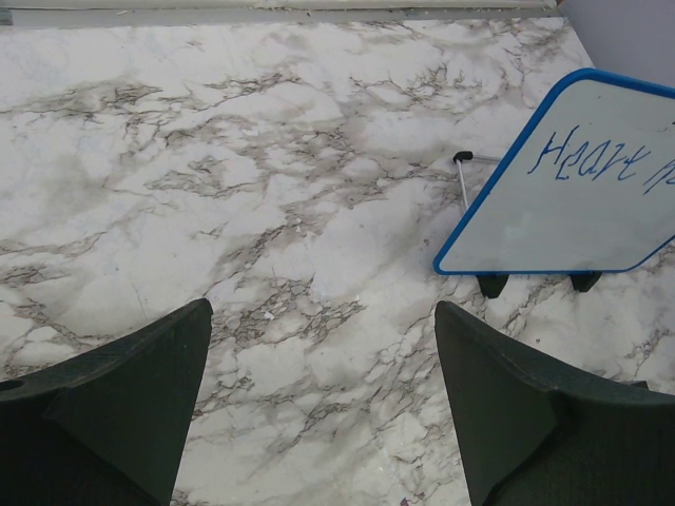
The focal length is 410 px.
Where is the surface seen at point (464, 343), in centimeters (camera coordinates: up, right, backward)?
(-2.4, 3.5, -11.6)

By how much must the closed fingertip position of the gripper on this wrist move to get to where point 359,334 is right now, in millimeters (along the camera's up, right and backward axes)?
(-51, 23, -230)

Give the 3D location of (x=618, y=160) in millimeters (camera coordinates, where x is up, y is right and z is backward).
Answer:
(80, 228, -336)

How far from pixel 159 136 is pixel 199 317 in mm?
288

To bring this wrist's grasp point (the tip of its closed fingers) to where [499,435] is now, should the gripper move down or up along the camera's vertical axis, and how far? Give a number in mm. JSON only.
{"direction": "down", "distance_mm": 21}

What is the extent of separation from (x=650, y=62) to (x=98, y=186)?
0.783 m

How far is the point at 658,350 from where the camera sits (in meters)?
0.519

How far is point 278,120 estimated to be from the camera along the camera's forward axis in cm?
41.8

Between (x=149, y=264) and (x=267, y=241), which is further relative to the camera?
(x=267, y=241)

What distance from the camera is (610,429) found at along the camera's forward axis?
53mm

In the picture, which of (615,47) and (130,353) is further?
(615,47)

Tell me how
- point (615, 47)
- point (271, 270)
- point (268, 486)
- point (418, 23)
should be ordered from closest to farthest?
point (268, 486) → point (271, 270) → point (418, 23) → point (615, 47)

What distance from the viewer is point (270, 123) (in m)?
0.413

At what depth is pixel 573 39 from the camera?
66.9cm

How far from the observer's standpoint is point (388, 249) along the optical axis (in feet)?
1.373

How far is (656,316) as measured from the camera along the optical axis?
536mm

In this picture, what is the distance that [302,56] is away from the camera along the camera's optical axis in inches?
17.88

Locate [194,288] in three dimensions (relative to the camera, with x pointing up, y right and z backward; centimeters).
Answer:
(-2.5, -12.0, -33.9)

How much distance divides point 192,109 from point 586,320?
494 mm

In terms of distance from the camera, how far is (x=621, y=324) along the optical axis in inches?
20.01

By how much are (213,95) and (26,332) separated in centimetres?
25.8

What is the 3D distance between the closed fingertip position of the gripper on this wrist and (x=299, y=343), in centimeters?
21.7

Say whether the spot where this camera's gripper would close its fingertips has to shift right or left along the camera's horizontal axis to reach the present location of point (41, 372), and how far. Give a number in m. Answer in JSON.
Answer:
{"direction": "left", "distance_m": 0.055}

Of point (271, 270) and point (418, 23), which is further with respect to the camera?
point (418, 23)

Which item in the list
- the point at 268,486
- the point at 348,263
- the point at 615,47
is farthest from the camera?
the point at 615,47

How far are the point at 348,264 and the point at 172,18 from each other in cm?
30.3

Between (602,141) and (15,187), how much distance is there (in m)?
0.454
